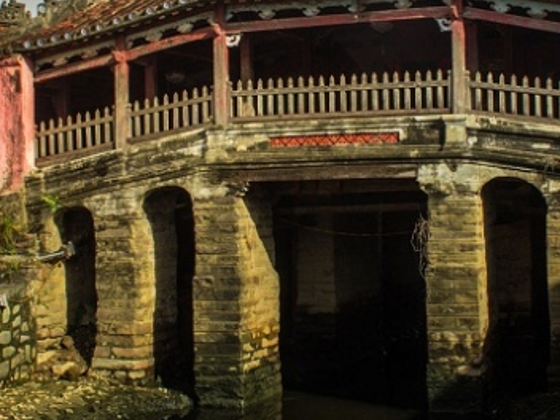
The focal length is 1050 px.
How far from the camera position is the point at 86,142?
61.0 ft

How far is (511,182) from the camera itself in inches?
636

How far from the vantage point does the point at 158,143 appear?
644 inches

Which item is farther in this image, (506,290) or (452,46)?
(506,290)

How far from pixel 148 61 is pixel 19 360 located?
5.29 meters

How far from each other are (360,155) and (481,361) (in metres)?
3.33

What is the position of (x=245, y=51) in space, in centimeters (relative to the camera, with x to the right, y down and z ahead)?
(-53, -247, 1635)

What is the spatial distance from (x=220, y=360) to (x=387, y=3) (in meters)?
5.84

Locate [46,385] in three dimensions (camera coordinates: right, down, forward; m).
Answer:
(-3.43, 2.58, 15.68)

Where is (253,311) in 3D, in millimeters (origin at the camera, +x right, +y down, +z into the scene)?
(-395, 1520, 15980)

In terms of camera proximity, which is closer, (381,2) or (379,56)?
(381,2)

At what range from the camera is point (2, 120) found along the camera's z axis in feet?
59.3

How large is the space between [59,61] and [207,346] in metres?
5.67

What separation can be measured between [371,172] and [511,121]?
2.09 m

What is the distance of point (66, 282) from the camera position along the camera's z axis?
17659mm

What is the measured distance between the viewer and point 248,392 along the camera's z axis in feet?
52.2

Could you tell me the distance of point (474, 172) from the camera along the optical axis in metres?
14.6

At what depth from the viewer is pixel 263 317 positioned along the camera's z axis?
16.3m

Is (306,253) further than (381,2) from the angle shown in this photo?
Yes

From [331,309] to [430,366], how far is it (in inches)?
182

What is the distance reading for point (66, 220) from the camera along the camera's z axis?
18.2m
